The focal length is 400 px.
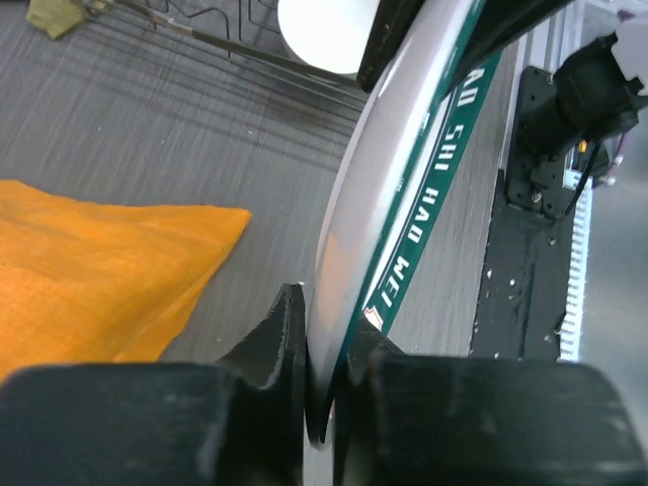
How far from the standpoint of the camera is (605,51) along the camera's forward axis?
350 mm

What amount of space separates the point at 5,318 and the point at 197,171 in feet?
0.720

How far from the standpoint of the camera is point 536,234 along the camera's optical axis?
0.462 metres

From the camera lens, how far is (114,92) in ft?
1.354

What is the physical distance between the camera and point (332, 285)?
0.087 meters

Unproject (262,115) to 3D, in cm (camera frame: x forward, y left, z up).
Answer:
(43.7, 6.9, 14.2)

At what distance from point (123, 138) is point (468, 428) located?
1.473 ft

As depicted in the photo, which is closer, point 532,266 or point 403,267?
point 403,267

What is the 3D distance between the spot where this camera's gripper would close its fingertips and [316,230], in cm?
27.1

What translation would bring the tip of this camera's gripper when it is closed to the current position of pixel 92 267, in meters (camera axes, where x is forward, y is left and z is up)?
(0.130, 0.161, 0.002)

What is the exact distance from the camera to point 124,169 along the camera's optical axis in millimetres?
396

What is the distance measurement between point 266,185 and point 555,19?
1.574ft

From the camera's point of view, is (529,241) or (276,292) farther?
(529,241)

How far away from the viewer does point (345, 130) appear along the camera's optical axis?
45.2cm

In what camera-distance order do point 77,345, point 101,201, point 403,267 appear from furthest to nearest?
1. point 101,201
2. point 77,345
3. point 403,267

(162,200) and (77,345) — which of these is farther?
(162,200)

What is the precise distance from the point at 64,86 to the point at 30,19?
0.232ft

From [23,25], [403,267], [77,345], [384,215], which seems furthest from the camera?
[23,25]

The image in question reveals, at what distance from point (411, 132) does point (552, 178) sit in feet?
1.568

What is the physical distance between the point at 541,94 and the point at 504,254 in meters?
0.223

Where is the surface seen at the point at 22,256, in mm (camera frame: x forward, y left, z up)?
(255, 196, -7)

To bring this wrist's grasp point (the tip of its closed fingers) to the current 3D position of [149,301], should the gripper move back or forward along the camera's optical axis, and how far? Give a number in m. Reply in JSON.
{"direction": "forward", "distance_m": 0.152}

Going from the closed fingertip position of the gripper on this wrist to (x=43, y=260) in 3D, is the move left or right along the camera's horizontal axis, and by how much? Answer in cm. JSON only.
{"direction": "left", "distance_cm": 18.5}

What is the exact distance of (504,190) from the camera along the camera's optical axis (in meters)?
0.468

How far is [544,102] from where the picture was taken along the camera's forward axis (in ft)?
1.494

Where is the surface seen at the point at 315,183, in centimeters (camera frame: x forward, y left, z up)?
(43.0, 1.0, 6.6)

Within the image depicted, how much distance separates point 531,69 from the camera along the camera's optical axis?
0.511 m
